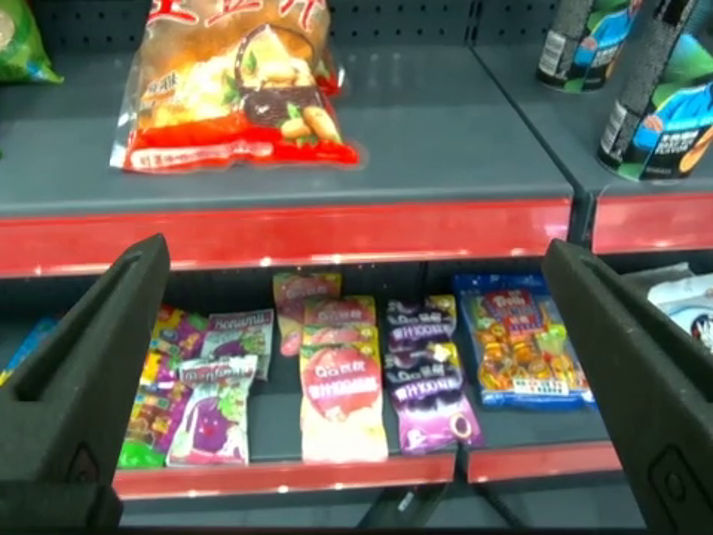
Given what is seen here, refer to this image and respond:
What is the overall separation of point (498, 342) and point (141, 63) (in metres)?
0.59

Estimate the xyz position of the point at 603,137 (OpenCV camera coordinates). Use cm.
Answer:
(18.9, -9.9, 38.8)

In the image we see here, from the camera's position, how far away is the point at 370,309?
777 mm

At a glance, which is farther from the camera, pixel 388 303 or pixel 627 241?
pixel 388 303

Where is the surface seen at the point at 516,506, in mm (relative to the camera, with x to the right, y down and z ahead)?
(319, 479, 987)

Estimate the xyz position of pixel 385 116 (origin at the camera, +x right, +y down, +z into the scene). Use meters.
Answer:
(0.025, -0.133, 0.437)

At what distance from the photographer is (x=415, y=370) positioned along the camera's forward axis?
0.71 meters

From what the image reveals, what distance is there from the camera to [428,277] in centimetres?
81.7

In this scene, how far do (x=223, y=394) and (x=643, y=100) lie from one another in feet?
1.83

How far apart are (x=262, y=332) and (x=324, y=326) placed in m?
0.10

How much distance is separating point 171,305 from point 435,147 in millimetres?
557

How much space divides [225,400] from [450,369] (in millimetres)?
323

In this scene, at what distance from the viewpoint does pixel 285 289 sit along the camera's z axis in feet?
2.59

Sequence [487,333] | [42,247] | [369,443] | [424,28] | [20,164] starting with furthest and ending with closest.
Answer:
[487,333], [369,443], [424,28], [20,164], [42,247]

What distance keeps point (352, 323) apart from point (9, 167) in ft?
1.64

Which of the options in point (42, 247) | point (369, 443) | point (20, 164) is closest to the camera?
point (42, 247)

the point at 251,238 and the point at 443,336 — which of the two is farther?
the point at 443,336

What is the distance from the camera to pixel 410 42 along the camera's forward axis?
561 millimetres

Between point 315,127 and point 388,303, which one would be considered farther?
point 388,303

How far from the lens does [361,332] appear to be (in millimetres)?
735

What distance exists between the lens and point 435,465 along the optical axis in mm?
641

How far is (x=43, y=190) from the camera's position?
1.099 ft

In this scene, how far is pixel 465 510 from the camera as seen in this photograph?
38.32 inches
